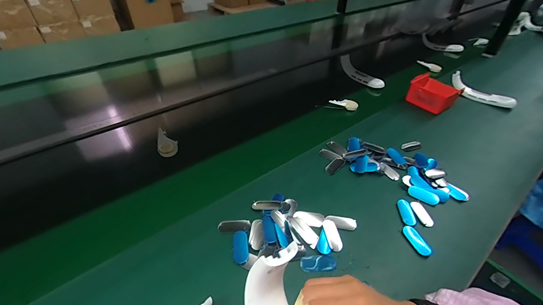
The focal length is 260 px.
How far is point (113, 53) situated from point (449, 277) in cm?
240.3

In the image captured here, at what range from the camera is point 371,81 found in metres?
0.888

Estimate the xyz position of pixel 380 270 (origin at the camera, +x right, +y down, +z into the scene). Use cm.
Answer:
(17.8, 19.2, 41.2)

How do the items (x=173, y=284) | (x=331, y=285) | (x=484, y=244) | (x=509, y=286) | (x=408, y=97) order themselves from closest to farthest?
1. (x=331, y=285)
2. (x=173, y=284)
3. (x=484, y=244)
4. (x=509, y=286)
5. (x=408, y=97)

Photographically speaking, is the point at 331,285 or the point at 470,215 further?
the point at 470,215

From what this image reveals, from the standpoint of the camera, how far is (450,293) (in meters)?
0.295

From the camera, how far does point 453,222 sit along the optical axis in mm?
478

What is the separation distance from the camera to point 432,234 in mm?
453

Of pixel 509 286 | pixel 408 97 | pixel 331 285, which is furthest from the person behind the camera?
pixel 408 97

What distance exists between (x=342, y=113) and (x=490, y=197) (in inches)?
16.27

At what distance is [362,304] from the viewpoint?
0.219 meters

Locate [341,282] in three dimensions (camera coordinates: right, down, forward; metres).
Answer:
(0.068, 0.126, 0.247)

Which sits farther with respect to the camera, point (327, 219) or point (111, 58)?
point (111, 58)

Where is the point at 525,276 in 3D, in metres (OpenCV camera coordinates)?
(1.019, 0.499, 0.995)

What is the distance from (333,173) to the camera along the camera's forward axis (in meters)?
0.563

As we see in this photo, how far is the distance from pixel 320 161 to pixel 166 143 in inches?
14.57

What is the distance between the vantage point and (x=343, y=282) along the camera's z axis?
0.245 meters

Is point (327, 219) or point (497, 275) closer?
point (327, 219)

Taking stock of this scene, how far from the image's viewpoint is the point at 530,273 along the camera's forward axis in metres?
0.984

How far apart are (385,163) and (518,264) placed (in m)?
0.929

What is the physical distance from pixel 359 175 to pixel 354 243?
16.4 cm

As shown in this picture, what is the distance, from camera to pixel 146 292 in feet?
1.255
